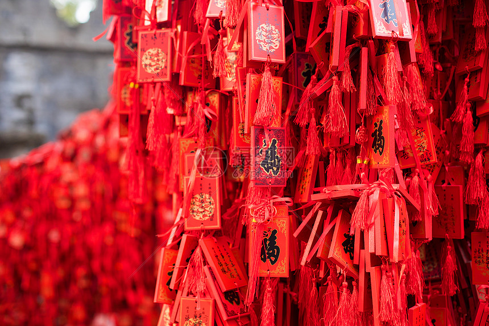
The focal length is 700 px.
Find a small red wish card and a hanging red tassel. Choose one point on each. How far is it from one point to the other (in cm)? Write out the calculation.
Small red wish card: at (274, 246), depth ≈ 94.3 cm
Hanging red tassel: at (255, 259), depth ≈ 93.3 cm
Gap in the image plane ≈ 3.2 cm
Depth gap = 94.3 - 93.3 = 1.0 cm
Total distance = √(gap in the image plane² + depth gap²) = √(3.2² + 1.0²) = 3.4 cm
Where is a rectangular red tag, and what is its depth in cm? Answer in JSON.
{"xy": [154, 56], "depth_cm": 106.3}
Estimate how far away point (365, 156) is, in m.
0.919
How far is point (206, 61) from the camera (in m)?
1.054
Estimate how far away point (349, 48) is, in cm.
91.5
